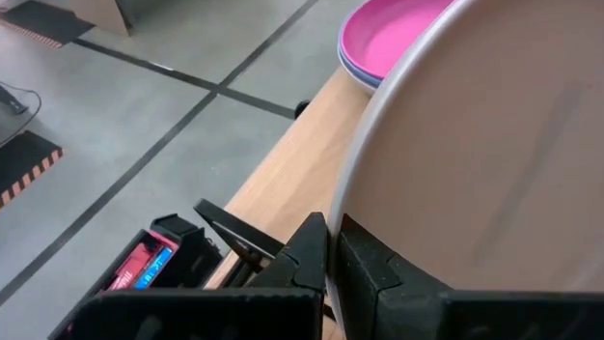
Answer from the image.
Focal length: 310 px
1. Is the shelf at pixel (x=301, y=184) more in the foreground than point (x=154, y=28)?
[a] No [b] Yes
b
2. For my depth test, please say which of point (x=189, y=150) and the magenta plate at pixel (x=398, y=31) is the farther object.
[a] the magenta plate at pixel (x=398, y=31) [b] point (x=189, y=150)
b
3. whats closer to the camera point (x=105, y=322) or point (x=387, y=286)
[a] point (x=105, y=322) [b] point (x=387, y=286)
a
4. how far away is point (x=539, y=57) from the camera in this shot
[a] 0.168 m [b] 0.256 m [c] 0.110 m
c
5. Is point (x=48, y=303) set back farther from the camera than point (x=144, y=102)?
[a] No [b] Yes
a
